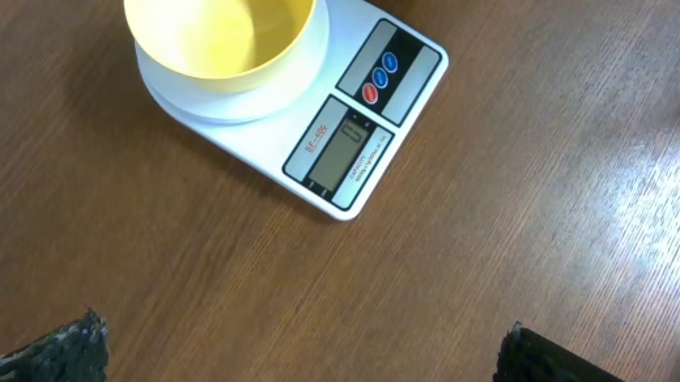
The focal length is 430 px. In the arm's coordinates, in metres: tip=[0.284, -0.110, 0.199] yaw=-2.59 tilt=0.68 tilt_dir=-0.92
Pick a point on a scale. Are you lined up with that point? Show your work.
Scale: pixel (362, 131)
Going straight down, the gripper lands at: (329, 309)
Gap right in the picture ~ 0.024 m
Gap up in the picture ~ 0.124 m
Picture right, in the arm's axes = (cos(yaw), sin(yaw)) = (cos(-2.59), sin(-2.59)) = (-0.852, -0.524)
Picture up, in the arm's axes = (-sin(yaw), cos(yaw)) = (0.524, -0.852)
Move = gap right * picture right + gap up * picture up = 0.024 * (-0.852, -0.524) + 0.124 * (0.524, -0.852) = (0.045, -0.118) m
Goal = tip + move = (0.284, -0.110) + (0.045, -0.118) = (0.329, -0.228) m
Length of the move = sqrt(0.045**2 + (-0.118)**2) = 0.126 m
Lined up (within 0.02 m)? 0.126 >= 0.02, so no
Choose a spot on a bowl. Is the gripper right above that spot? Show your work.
Bowl: pixel (221, 16)
Going straight down, the gripper lands at: (329, 309)
Gap right in the picture ~ -0.076 m
Gap up in the picture ~ 0.203 m
Picture right, in the arm's axes = (cos(yaw), sin(yaw)) = (cos(-2.59), sin(-2.59)) = (-0.852, -0.524)
Picture up, in the arm's axes = (-sin(yaw), cos(yaw)) = (0.524, -0.852)
Move = gap right * picture right + gap up * picture up = -0.076 * (-0.852, -0.524) + 0.203 * (0.524, -0.852) = (0.171, -0.133) m
Goal = tip + move = (0.284, -0.110) + (0.171, -0.133) = (0.455, -0.243) m
Length of the move = sqrt(0.171**2 + (-0.133)**2) = 0.217 m
Lined up (within 0.02 m)? 0.217 >= 0.02, so no
